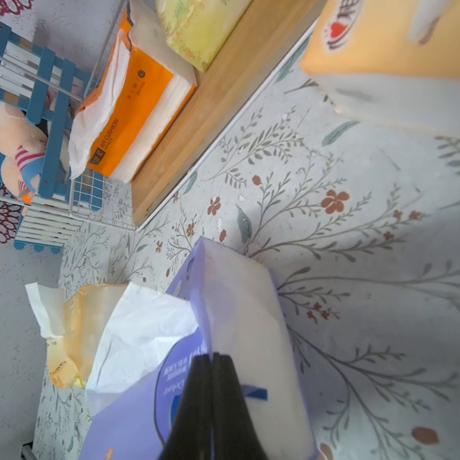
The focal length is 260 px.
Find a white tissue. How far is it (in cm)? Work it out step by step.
Pixel: (46, 298)
Opposite edges: (43, 286), (56, 337)
Size in pixels = √((56 - 43)² + (337 - 286)²) = 53 px
Actual size ≈ 5.2 cm
Depth = focal length · actual size / size in pixels = 260 · 5.2 / 53 = 25.5 cm
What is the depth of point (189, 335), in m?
0.13
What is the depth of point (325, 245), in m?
0.15
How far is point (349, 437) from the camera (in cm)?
12.0
